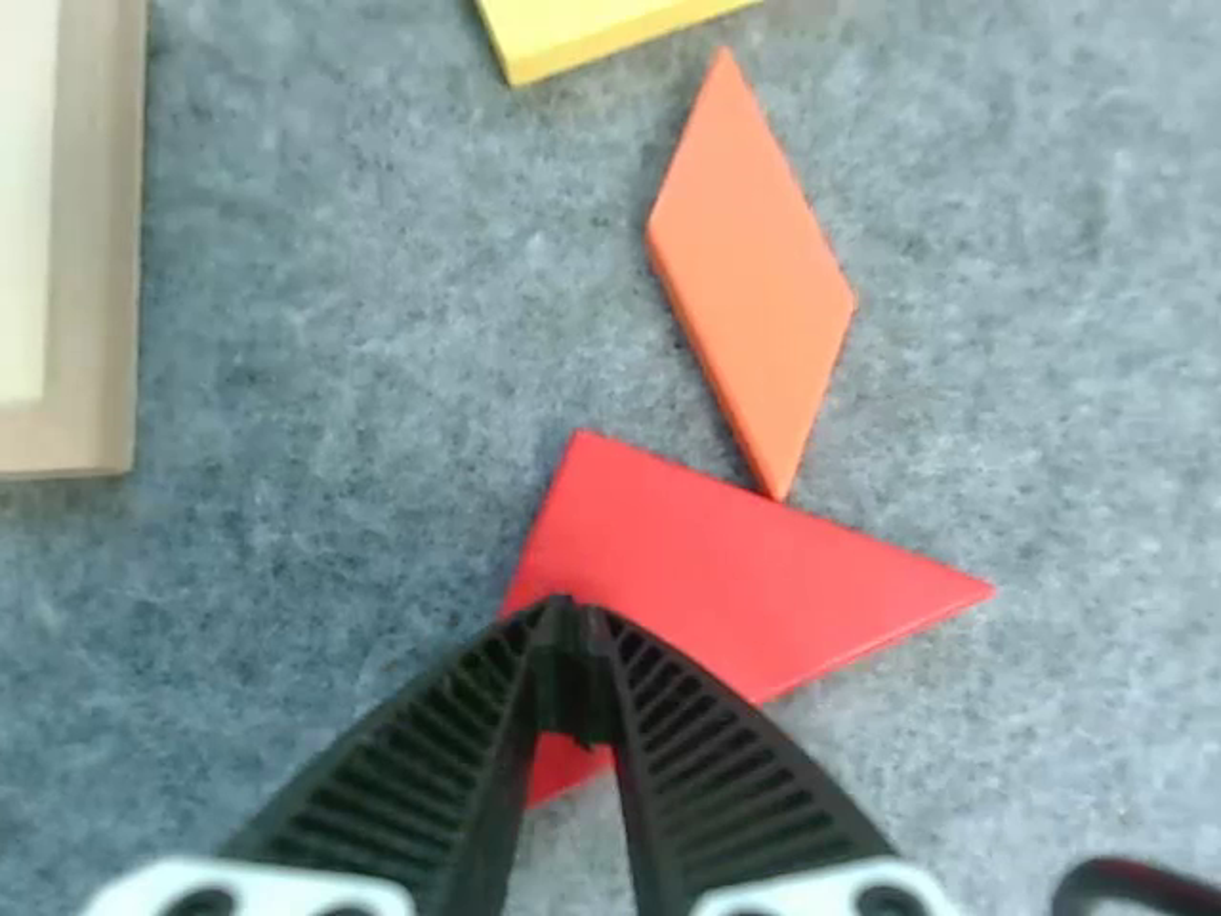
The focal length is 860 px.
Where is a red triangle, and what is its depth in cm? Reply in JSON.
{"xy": [769, 592], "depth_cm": 12.8}
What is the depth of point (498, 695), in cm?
10.4
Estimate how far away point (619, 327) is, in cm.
14.4
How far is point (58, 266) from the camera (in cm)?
13.5
